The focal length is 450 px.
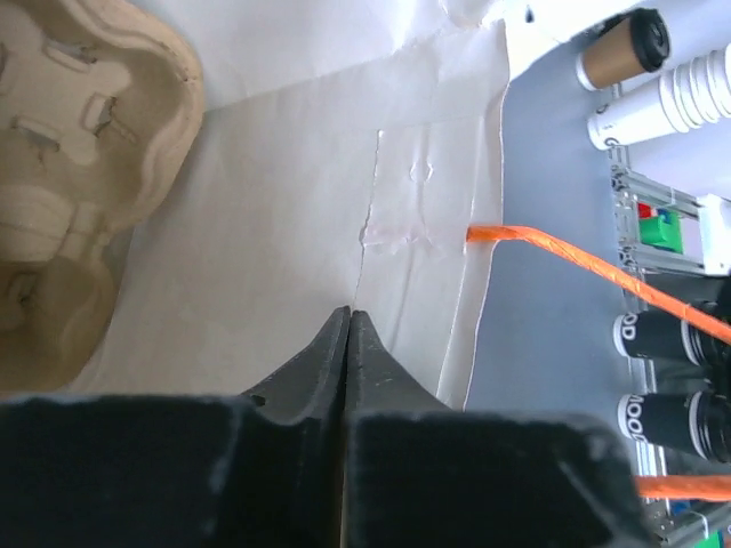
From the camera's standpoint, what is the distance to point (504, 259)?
0.54 metres

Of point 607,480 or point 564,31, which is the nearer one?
point 607,480

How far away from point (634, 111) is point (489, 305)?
1.443 feet

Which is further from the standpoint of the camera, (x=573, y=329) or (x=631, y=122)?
(x=631, y=122)

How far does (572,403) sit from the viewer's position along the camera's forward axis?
22.40 inches

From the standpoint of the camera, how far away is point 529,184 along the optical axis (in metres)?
0.60

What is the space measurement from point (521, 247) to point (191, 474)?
571 millimetres

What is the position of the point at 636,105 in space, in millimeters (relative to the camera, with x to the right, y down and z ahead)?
(423, -266, 685)

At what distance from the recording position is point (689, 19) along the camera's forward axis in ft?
2.40

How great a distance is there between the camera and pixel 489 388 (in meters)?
0.49

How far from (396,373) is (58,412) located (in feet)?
0.23

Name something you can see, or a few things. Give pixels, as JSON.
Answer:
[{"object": "pulp cup carrier", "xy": [63, 171]}]

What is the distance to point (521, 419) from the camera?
3.4 cm

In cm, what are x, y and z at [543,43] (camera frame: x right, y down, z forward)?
(10.9, -14.2, 27.0)

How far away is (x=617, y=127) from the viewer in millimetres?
712

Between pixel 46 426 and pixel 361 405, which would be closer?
pixel 46 426

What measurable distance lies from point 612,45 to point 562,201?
0.29m

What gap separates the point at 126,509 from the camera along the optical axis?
0.03 m
